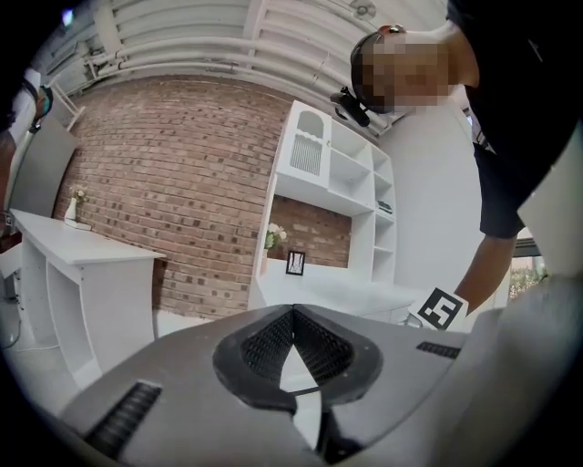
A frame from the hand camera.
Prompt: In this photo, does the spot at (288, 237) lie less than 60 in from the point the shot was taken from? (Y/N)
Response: Y

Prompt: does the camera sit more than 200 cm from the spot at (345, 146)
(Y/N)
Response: N

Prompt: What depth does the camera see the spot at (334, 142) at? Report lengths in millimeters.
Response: 1129 mm

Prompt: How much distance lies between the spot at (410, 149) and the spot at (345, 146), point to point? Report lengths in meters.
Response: 0.88 m

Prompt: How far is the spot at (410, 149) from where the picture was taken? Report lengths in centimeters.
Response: 117 cm

